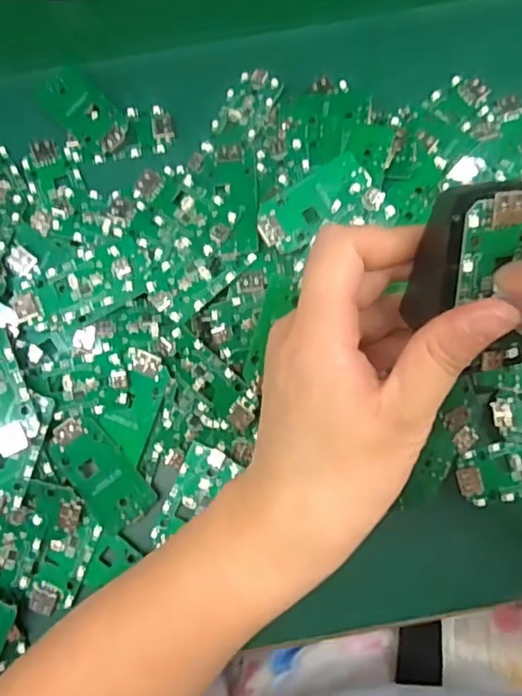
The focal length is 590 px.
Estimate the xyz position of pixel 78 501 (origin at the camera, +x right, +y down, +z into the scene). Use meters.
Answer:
(-0.096, 0.080, 0.317)

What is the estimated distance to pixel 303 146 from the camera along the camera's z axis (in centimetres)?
31.6

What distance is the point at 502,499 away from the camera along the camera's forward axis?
0.332 metres

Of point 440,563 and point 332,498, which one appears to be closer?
point 332,498

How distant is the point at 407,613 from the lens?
331mm

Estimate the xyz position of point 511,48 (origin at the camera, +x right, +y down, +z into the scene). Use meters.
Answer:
(0.155, -0.185, 0.356)

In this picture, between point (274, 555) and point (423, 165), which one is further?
point (423, 165)

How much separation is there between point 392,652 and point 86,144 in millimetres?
336

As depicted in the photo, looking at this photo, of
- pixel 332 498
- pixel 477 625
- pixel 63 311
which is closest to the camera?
pixel 332 498

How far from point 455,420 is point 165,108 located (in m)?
0.247

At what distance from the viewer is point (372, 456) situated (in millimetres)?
200

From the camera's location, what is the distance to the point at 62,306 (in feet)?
1.040

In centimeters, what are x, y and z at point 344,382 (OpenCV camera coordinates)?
(2.7, 1.1, 19.7)

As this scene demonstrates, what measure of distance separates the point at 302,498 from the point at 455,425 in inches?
6.13

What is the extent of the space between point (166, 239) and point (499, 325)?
0.190 meters

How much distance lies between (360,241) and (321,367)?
0.150 ft

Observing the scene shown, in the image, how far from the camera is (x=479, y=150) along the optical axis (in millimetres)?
338

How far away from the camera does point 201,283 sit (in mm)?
312

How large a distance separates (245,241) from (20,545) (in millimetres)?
196

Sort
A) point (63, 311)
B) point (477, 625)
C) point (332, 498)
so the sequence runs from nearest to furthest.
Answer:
point (332, 498) → point (63, 311) → point (477, 625)

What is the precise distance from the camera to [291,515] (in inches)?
7.99

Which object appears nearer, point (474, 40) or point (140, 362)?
point (140, 362)

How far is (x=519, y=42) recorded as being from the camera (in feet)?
1.164
